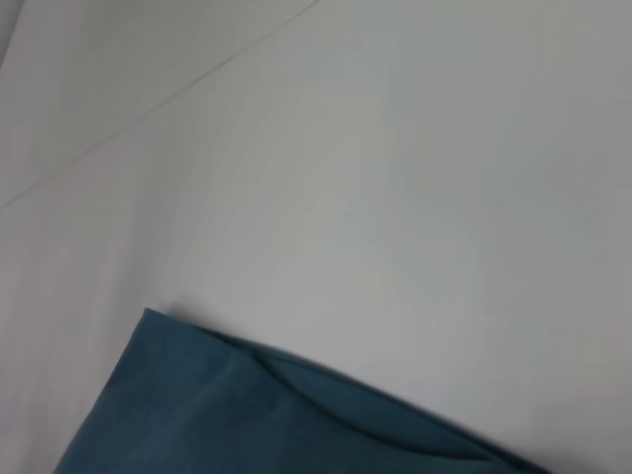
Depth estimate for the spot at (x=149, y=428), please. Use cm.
Close to 33.6 centimeters.
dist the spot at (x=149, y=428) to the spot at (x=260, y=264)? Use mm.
I get 108 millimeters.
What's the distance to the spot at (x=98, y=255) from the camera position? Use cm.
Depth: 47.9 centimeters.
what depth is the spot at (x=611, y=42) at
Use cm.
23.9 centimeters or so.
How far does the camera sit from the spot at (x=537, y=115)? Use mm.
Looks like 250 millimeters.
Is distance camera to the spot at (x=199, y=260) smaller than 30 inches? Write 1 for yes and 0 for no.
1
